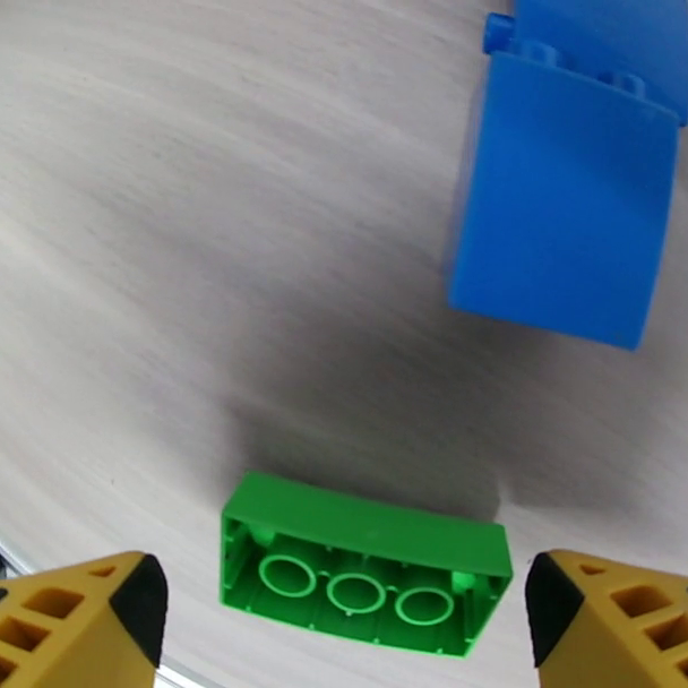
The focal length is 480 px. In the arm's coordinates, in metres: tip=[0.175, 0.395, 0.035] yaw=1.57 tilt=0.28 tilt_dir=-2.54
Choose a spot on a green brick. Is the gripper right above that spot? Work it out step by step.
Green brick: pixel (363, 566)
Spot straight below the gripper: (368, 575)
Error right in the image ≈ -0.001 m
Error up in the image ≈ 0.001 m
Image right, in the arm's axes = (cos(yaw), sin(yaw)) = (cos(1.57), sin(1.57)) = (0.001, 1.000)
Image up, in the arm's axes = (-sin(yaw), cos(yaw)) = (-1.000, 0.001)
Move = error right × image right + error up × image up = -0.001 × (0.001, 1.000) + 0.001 × (-1.000, 0.001) = (-0.001, -0.001) m
New position = tip + move = (0.175, 0.395) + (-0.001, -0.001) = (0.174, 0.394) m
Length of the move = √((-0.001)² + (-0.001)²) = 0.001 m
Lined up (within 0.02 m)? 0.001 < 0.02, so yes
